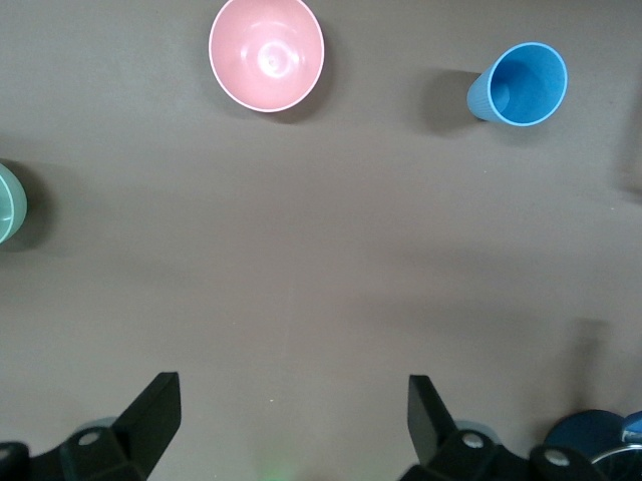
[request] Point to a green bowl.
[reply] (8, 203)
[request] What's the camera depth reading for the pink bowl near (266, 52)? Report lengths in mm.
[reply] 488
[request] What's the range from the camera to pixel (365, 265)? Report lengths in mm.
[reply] 562
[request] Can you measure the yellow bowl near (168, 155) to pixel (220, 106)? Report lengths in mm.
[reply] not visible
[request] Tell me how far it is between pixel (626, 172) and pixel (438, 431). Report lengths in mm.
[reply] 578
